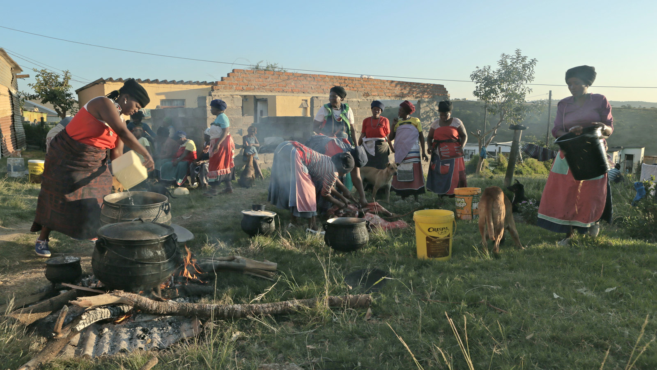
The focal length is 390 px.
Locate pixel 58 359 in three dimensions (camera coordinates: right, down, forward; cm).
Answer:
(-170, 110, 248)

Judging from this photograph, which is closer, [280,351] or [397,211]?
[280,351]

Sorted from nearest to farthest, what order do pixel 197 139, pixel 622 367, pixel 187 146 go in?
pixel 622 367 → pixel 187 146 → pixel 197 139

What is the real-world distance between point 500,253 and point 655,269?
1.41 meters

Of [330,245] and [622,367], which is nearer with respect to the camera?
[622,367]

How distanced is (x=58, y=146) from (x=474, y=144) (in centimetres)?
5645

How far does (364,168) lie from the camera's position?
8195mm

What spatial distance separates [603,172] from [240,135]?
9.44 meters

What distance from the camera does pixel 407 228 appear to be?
5.74 m

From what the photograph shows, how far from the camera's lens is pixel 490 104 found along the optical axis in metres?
20.4

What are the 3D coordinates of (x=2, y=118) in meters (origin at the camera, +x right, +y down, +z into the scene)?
(-13.12, -2.68, 15.82)

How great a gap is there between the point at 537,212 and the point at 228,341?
535 centimetres

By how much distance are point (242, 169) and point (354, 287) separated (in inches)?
359

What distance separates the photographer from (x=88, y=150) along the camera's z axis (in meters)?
3.94

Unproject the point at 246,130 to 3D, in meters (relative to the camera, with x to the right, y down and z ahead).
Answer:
(-2.51, -1.66, 12.01)

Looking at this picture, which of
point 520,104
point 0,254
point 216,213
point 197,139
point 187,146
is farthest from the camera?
point 520,104

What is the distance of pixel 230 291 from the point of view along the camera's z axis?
3.53 metres

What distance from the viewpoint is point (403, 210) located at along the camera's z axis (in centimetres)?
701

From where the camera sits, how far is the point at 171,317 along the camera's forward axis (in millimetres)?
3111

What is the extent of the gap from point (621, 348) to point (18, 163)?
12115mm

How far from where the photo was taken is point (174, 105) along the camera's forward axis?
84.3ft

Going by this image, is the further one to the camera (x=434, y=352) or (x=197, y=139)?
(x=197, y=139)

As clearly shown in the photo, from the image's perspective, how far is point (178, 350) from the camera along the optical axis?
2.63 meters
